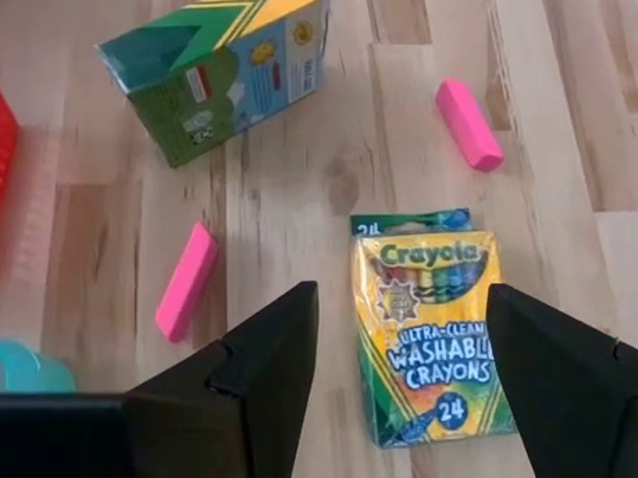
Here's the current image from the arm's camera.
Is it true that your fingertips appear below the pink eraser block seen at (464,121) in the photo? Yes.
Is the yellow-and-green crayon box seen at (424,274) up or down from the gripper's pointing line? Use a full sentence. To aim directly at the yellow-and-green crayon box seen at (424,274), the end effector must shift, in its own frame, down.
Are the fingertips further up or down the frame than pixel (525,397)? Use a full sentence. In the frame, the fingertips appear further up.
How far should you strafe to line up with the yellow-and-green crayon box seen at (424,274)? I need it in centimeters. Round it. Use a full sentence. With respect to the gripper tips, the lateral displacement of the yellow-and-green crayon box seen at (424,274) is 2 centimeters to the right.
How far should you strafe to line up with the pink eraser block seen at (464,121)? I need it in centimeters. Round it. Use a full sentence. With respect to the gripper tips, the lateral displacement of the pink eraser block seen at (464,121) is 5 centimeters to the right.
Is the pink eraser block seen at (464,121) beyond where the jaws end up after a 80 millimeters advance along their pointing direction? Yes
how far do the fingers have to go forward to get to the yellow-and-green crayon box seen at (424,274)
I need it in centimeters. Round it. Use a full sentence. The approach depth from the fingertips to the yellow-and-green crayon box seen at (424,274) is about 10 centimeters.
